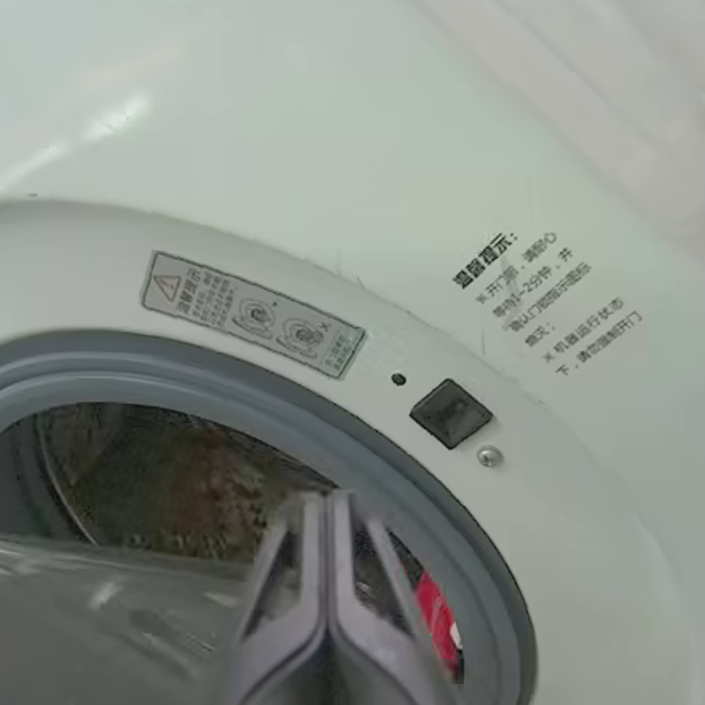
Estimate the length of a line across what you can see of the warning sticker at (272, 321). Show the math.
True span: about 7.4 cm
Opposite edges: (147, 275), (355, 353)
Span in the image = sqrt((355 - 147)^2 + (353 - 275)^2) = 222 px
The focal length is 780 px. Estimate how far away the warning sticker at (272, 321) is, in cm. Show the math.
Distance from the camera = focal length * true span / span in the image = 780 * 7.4 / 222 = 26.0 cm
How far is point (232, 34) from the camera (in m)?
0.189
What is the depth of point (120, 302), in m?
0.273
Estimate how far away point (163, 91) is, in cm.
20.4
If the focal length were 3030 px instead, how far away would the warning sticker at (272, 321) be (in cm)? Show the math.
Distance from the camera = focal length * true span / span in the image = 3030 * 7.4 / 222 = 101.0 cm
